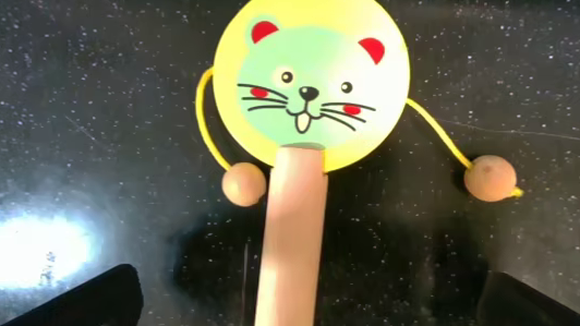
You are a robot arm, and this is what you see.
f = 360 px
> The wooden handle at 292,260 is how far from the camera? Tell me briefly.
8.2cm, roughly.
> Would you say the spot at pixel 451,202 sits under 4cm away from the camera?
No
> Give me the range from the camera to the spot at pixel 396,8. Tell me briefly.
Somewhere near 9.5cm.
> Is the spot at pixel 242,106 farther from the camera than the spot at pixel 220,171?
No
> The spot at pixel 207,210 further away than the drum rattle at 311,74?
Yes
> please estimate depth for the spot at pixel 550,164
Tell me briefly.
Roughly 9.2cm from the viewpoint.
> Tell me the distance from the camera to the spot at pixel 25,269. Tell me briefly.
The spot at pixel 25,269 sits about 11.3cm away.
